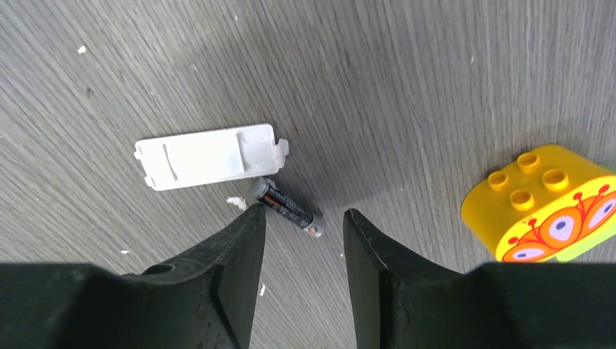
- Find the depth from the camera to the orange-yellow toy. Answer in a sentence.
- From where the picture was taken, the orange-yellow toy is about 13.6 centimeters away.
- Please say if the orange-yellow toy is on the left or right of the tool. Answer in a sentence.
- From the hand's current position, the orange-yellow toy is to the right.
